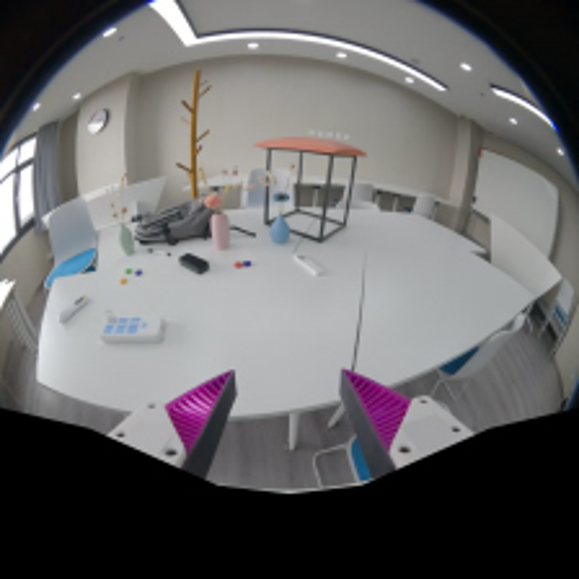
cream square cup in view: N.
estimated depth of the wooden coat stand: 112 cm.
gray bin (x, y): Not in frame.
white worktop (x, y): (389, 285)
